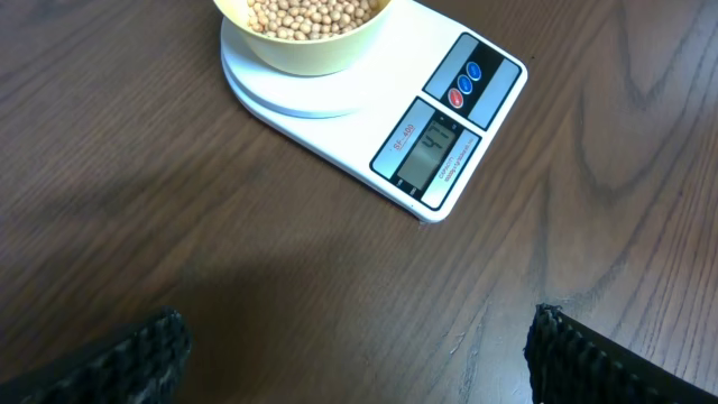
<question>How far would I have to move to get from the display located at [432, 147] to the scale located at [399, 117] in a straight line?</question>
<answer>1.2 inches</answer>
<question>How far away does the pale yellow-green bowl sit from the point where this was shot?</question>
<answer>8.5 inches</answer>
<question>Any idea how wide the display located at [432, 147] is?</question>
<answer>0.8 inches</answer>
